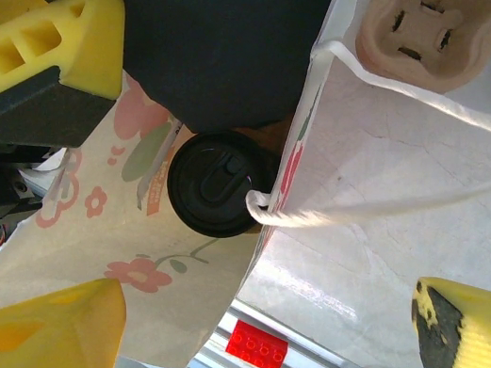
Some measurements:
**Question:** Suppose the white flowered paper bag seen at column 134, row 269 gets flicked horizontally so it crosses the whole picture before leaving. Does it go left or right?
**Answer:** Right.

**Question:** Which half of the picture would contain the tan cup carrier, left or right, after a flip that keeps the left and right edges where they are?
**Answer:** Right.

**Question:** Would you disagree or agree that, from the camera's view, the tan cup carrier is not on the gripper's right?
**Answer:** Disagree.

